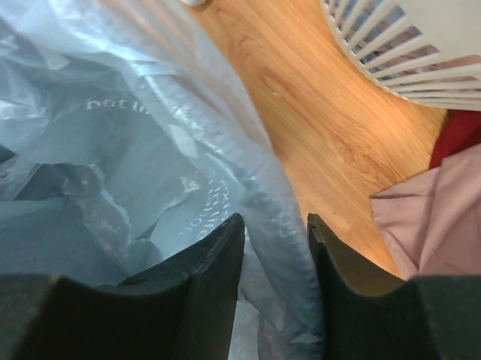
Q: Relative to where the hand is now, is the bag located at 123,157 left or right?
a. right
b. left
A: b
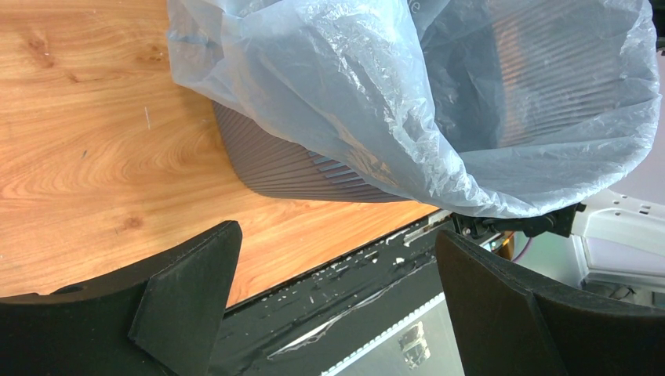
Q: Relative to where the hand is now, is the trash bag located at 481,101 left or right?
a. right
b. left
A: a
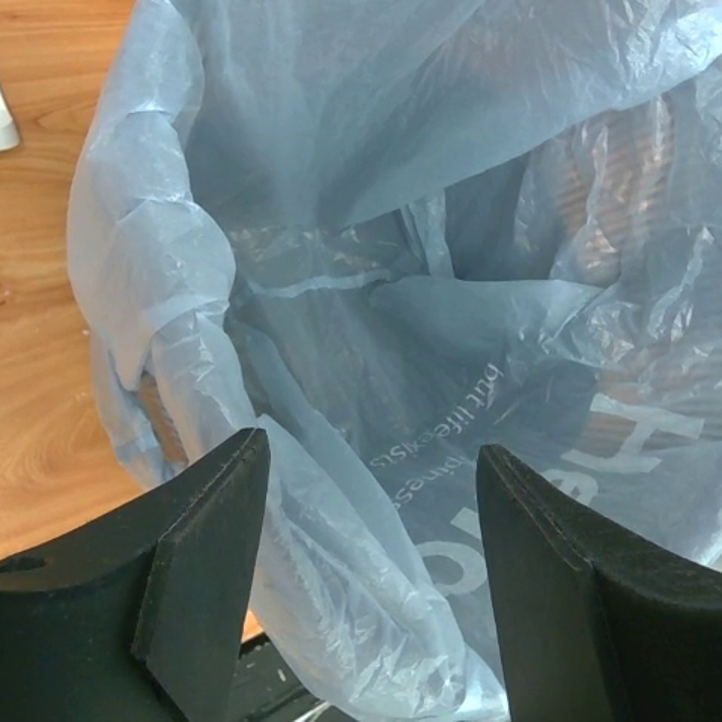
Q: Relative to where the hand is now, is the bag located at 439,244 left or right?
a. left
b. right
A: b
